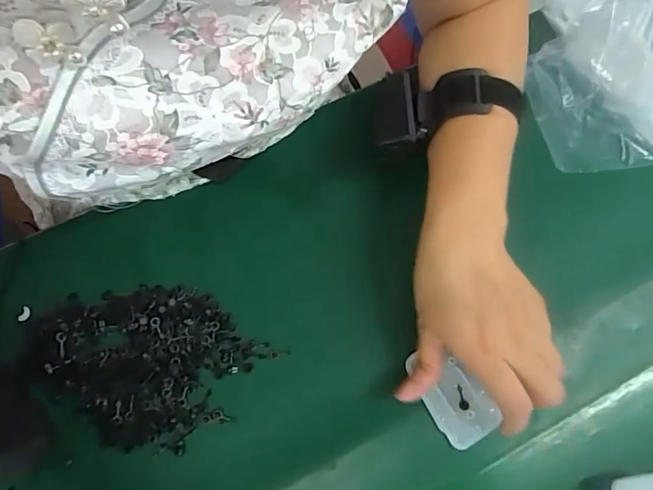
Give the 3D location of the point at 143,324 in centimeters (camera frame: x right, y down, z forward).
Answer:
(-13.1, 5.7, 33.5)

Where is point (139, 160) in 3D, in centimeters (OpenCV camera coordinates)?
(-9.7, -4.4, 24.3)

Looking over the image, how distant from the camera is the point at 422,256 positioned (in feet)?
1.000

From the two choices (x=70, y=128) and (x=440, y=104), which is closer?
(x=70, y=128)

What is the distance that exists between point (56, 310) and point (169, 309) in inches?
3.33

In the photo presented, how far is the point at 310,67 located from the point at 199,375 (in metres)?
0.218

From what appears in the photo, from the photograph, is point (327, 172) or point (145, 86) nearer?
point (145, 86)

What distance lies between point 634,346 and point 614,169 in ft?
0.464

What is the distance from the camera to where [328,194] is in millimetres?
371

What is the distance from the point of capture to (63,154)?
0.723 ft

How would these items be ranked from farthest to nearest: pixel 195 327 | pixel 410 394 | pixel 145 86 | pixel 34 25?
pixel 195 327 > pixel 410 394 > pixel 145 86 > pixel 34 25

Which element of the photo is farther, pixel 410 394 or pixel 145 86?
pixel 410 394

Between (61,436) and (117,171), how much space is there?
0.625 feet

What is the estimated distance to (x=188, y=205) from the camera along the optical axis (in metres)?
0.372

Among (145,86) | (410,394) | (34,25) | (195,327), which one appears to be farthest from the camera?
(195,327)

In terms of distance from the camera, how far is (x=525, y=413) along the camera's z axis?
0.275m

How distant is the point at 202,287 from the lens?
0.354 metres

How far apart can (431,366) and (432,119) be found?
0.169 meters

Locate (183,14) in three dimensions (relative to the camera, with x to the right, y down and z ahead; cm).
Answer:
(-6.4, -10.3, 21.0)

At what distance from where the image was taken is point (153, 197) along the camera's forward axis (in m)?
0.367

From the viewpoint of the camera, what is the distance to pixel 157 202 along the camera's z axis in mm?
368

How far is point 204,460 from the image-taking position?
1.033ft

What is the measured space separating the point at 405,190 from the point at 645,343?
0.207 metres
